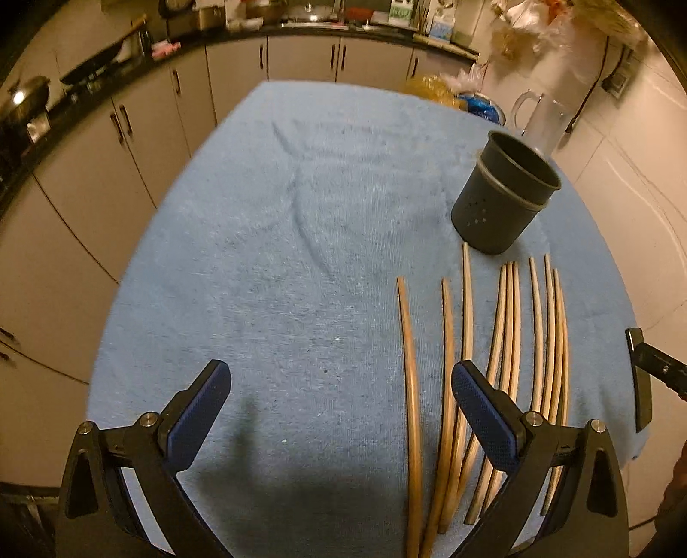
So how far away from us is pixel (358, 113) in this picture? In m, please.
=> The camera is 0.35 metres from pixel (358, 113).
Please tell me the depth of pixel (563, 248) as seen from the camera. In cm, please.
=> Somewhere near 26 centimetres.
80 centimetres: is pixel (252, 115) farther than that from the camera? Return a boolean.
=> False
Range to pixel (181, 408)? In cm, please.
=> 7 centimetres, roughly.
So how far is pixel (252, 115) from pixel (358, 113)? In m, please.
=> Best guess: 0.17 metres.
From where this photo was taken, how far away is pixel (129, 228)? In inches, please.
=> Looks like 29 inches.
